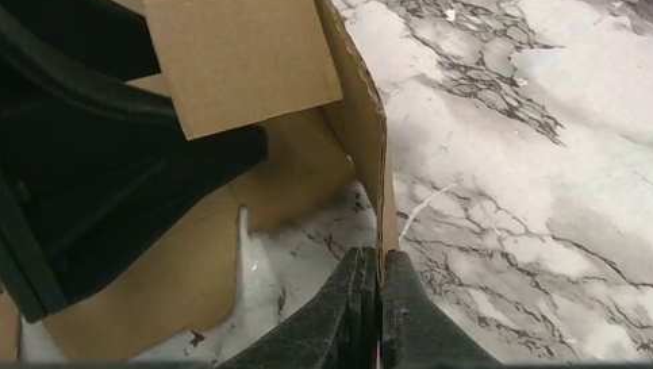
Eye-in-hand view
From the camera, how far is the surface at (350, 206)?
approx. 24.4 centimetres
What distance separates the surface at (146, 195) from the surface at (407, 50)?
approx. 15.7 centimetres
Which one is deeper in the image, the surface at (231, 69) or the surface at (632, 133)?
the surface at (632, 133)
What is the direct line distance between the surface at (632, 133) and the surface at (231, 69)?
approx. 17.7 centimetres
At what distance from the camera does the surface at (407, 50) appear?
approx. 28.5 centimetres
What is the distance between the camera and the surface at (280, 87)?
approx. 16.9 centimetres
